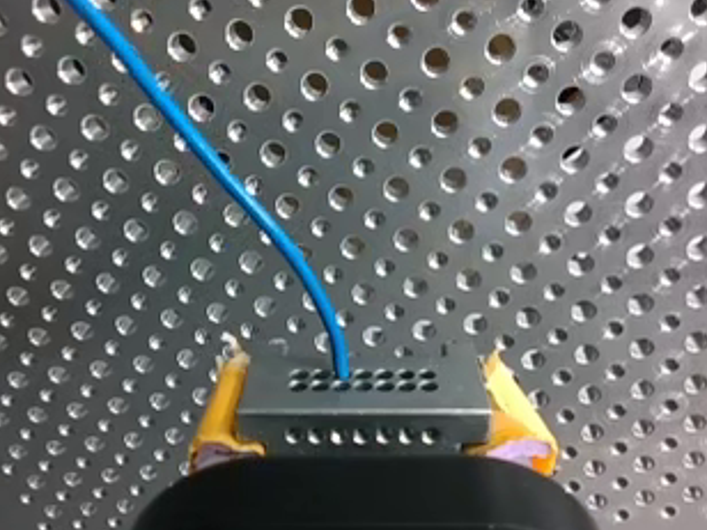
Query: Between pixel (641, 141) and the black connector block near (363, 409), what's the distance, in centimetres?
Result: Around 16.9 centimeters.
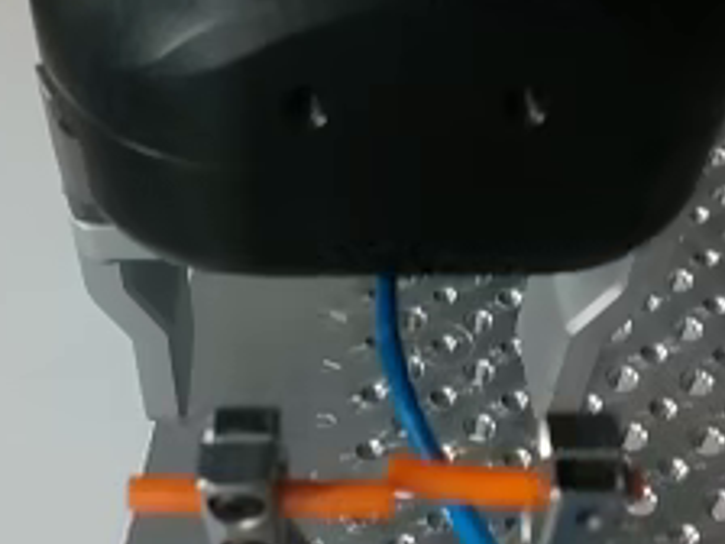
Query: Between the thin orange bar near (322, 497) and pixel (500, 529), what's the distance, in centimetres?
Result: Around 18.8 centimeters.
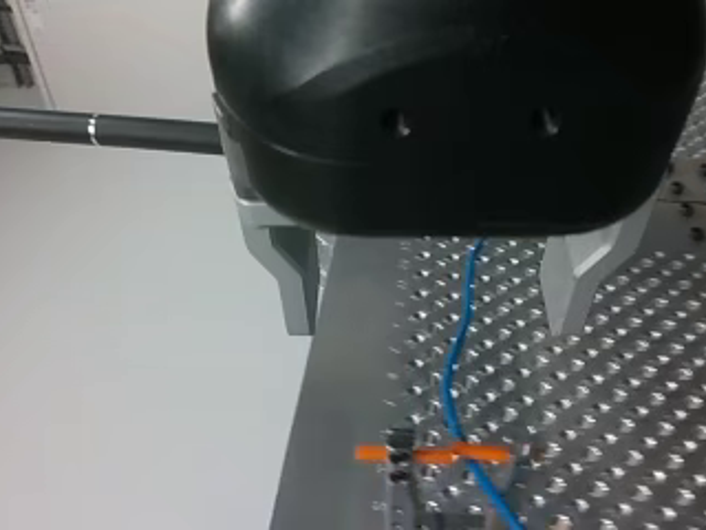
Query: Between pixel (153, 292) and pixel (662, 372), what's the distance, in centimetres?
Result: Around 120.8 centimeters.
